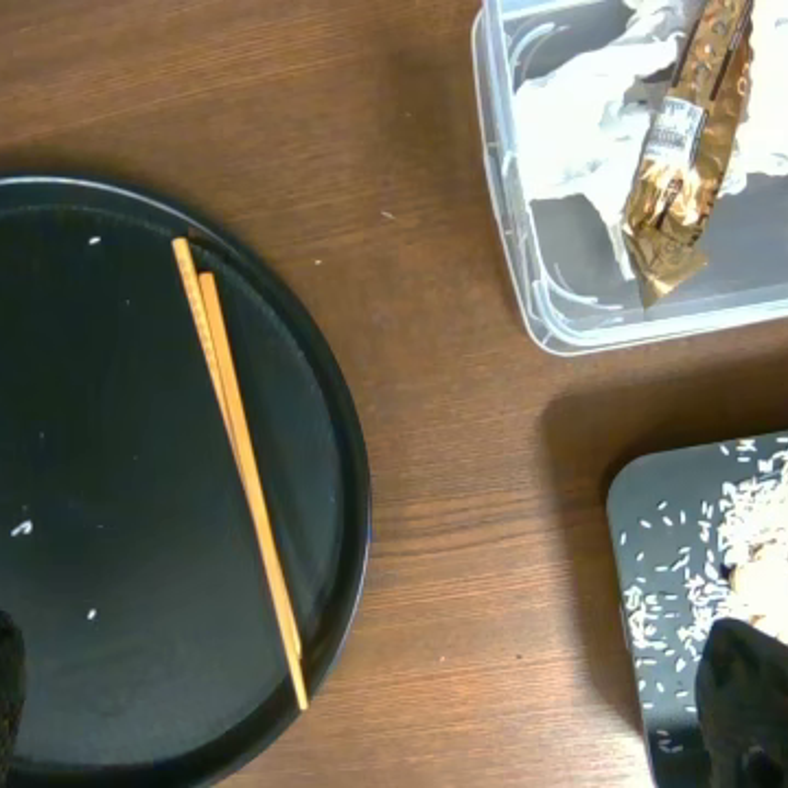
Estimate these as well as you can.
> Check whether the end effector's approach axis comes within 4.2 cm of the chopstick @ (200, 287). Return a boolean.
false
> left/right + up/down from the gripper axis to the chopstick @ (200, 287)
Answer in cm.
Shift 8.8 cm left and 3.8 cm down.
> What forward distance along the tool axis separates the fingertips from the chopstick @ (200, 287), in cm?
Close to 30.4 cm.
